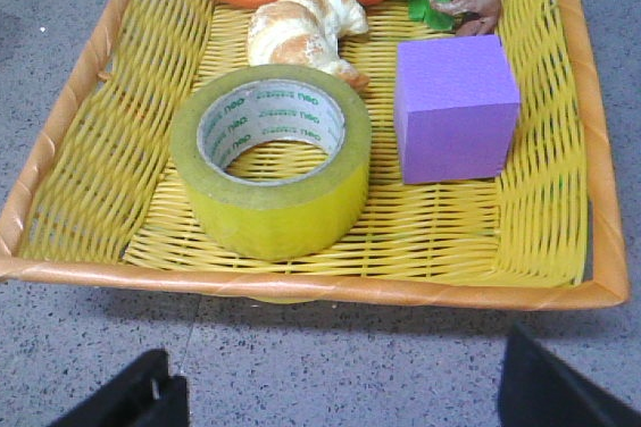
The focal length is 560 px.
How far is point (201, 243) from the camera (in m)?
0.325
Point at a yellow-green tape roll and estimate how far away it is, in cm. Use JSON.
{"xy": [282, 219], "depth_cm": 28.4}
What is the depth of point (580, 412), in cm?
8.3
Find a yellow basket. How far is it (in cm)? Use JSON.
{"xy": [96, 214], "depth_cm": 30.9}
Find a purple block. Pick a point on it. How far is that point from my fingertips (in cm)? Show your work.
Where the fingertips would meet: at (342, 385), depth: about 11.7 cm
Purple block: at (457, 91), depth: about 30.3 cm
Ahead = object depth - fingertip depth = 30.3 - 11.7 = 18.6 cm
Right of the fingertips: about 6.7 cm
Down from the fingertips: about -10.8 cm
Total distance = sqrt(ahead^2 + right^2 + down^2) = sqrt(18.6^2 + 6.7^2 + (-10.8)^2) = 22.5 cm
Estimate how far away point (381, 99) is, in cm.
39.2
